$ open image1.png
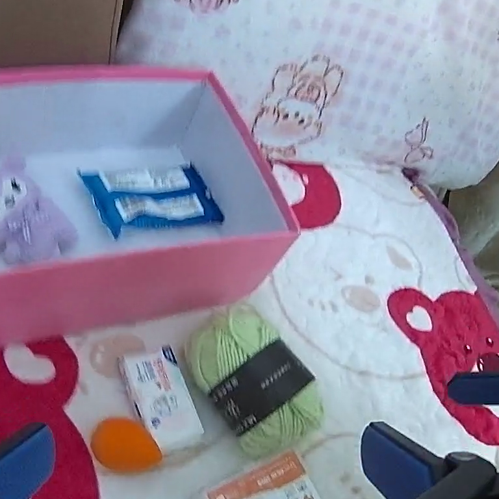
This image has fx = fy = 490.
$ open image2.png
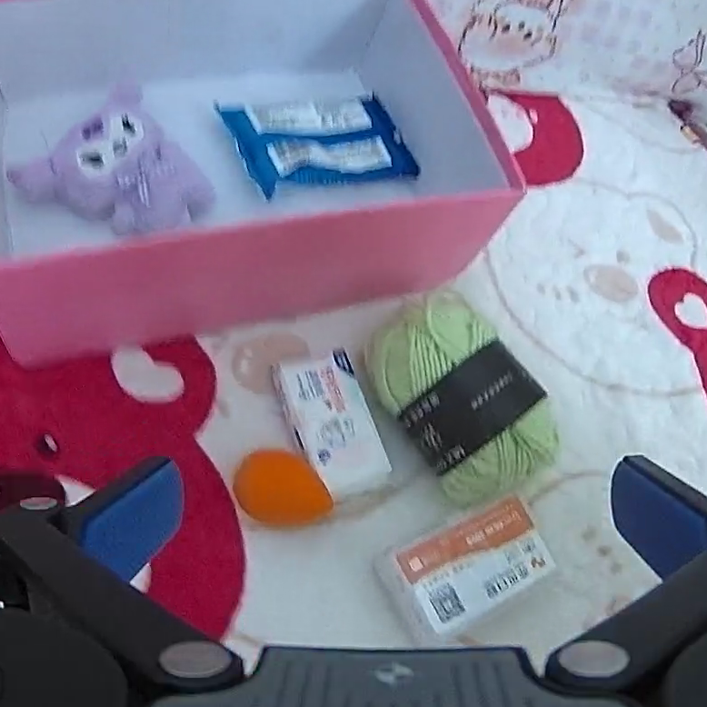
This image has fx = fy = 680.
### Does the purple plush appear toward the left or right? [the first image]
Left

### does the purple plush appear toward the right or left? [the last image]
Left

